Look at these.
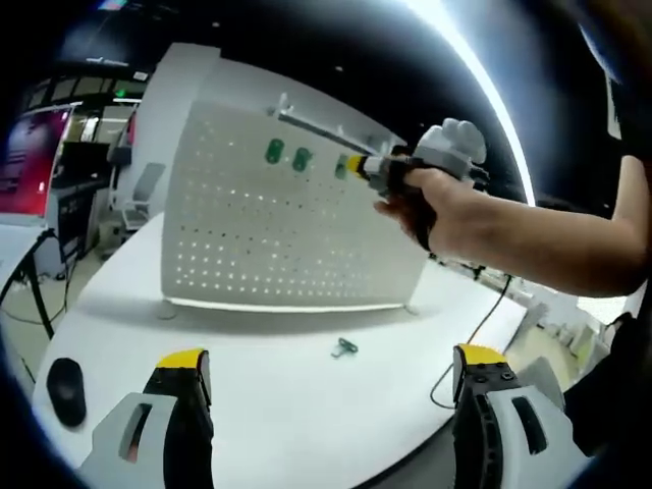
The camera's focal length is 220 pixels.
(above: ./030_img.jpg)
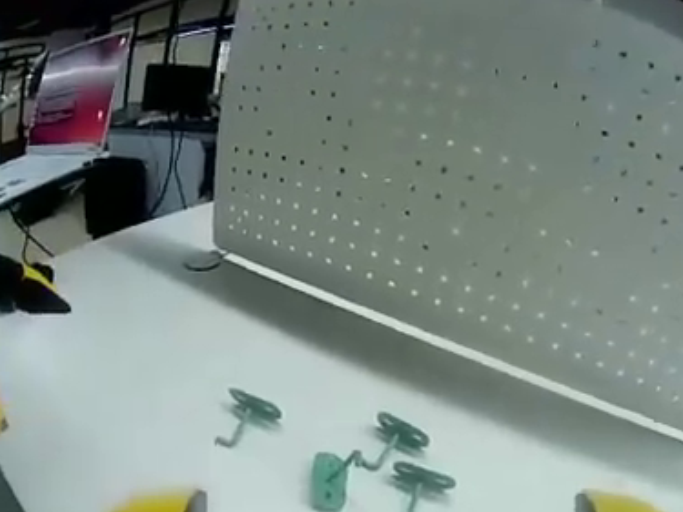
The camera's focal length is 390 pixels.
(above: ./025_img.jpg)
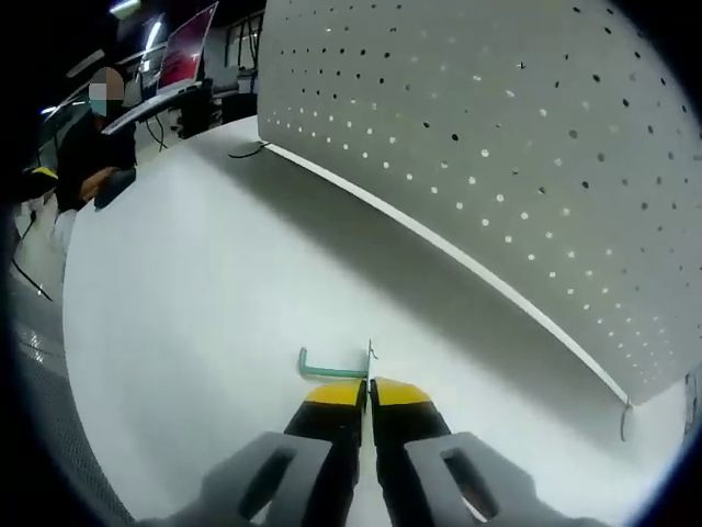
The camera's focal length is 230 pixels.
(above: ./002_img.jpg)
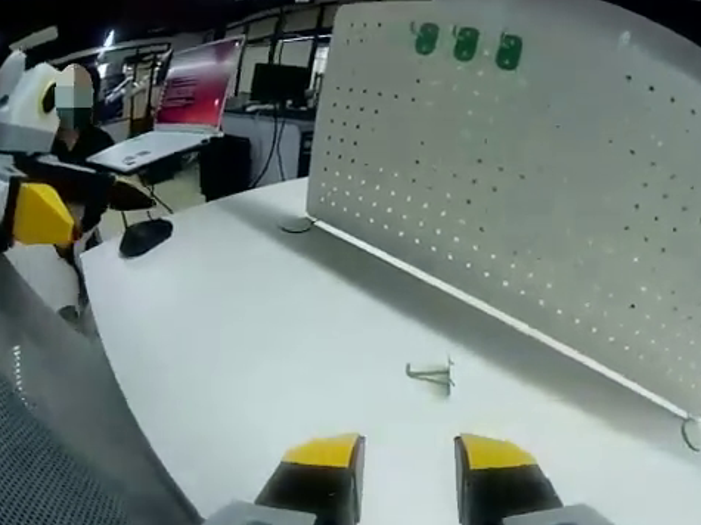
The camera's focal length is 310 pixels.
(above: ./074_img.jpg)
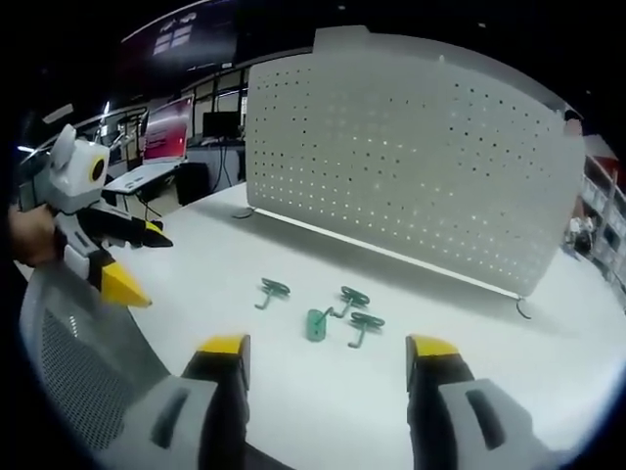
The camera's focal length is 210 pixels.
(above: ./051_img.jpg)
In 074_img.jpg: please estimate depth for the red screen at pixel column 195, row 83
The distance from the camera to the red screen at pixel column 195, row 83 is 63.4 cm.

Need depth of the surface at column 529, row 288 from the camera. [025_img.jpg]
From the lens, the surface at column 529, row 288 is about 32.7 cm away.

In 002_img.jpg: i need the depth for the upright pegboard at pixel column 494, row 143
The estimated depth of the upright pegboard at pixel column 494, row 143 from the camera is 12.9 cm.

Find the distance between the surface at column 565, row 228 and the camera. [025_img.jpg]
The camera is separated from the surface at column 565, row 228 by 29.6 cm.

